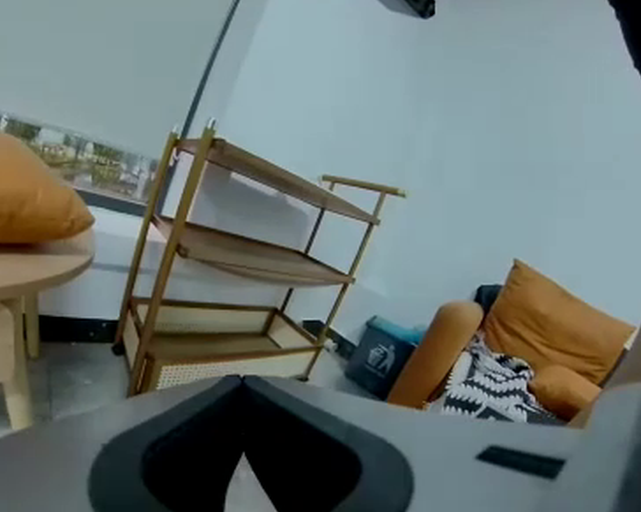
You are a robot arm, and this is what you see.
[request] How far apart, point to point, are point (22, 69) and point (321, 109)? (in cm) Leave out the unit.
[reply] 102.9
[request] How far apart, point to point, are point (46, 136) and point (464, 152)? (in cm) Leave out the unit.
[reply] 174.4
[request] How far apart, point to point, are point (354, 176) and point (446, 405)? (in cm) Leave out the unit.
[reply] 102.8
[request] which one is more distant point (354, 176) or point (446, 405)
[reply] point (354, 176)
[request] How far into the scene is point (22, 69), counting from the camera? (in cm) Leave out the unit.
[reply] 31.6
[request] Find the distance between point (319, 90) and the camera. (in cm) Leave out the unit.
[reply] 96.3
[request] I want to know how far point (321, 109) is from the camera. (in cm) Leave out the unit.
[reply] 100.6
